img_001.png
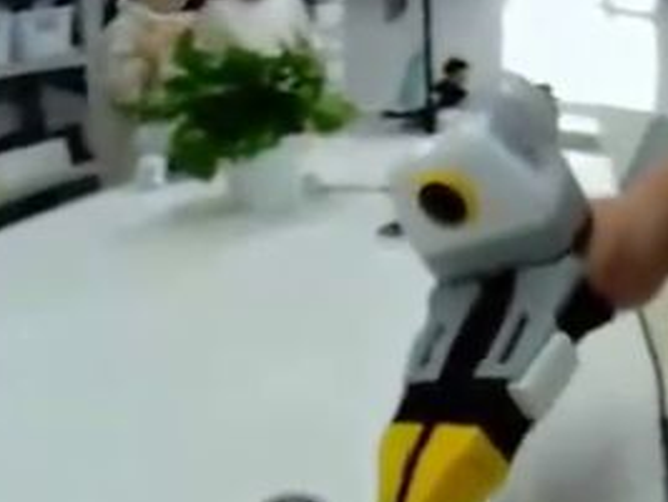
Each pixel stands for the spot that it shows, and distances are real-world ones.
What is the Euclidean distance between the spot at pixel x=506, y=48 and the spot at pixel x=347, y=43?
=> I'd say 57 inches.
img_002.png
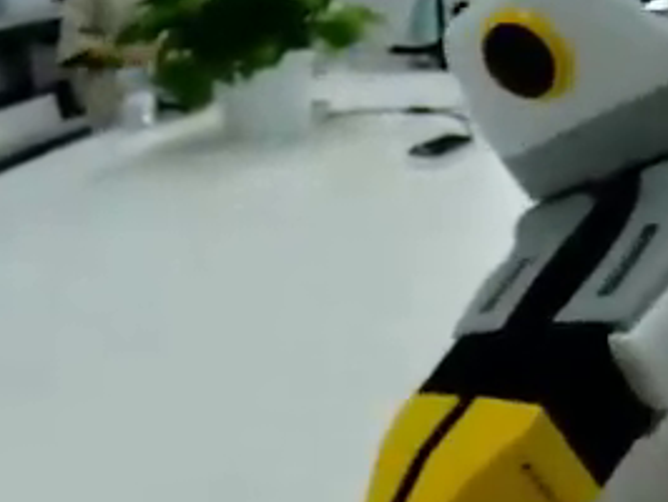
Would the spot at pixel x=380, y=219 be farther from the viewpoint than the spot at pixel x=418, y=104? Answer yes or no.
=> no
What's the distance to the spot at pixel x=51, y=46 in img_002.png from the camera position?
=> I'd say 93 inches.
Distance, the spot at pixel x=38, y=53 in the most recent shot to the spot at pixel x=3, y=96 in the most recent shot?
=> Somewhere around 11 inches.
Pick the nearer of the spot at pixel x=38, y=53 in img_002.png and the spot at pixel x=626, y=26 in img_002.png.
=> The spot at pixel x=626, y=26 in img_002.png.
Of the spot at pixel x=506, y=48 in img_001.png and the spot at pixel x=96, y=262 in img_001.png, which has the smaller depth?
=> That would be the spot at pixel x=96, y=262 in img_001.png.
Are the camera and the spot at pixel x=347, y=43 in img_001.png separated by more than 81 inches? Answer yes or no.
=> yes
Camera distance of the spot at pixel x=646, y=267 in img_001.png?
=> Close to 10 inches.
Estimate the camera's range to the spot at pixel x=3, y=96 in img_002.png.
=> Somewhere near 91 inches.
